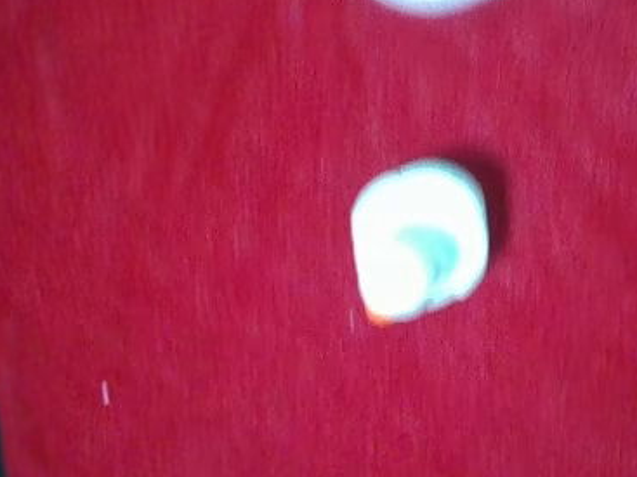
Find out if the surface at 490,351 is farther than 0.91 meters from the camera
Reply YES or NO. NO.
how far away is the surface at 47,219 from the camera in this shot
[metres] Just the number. 0.396
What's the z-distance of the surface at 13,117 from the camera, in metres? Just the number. 0.389
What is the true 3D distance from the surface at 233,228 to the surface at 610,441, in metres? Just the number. 0.155
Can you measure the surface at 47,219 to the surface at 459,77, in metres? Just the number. 0.159
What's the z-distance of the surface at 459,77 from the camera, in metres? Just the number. 0.355
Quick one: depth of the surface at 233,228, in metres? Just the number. 0.384
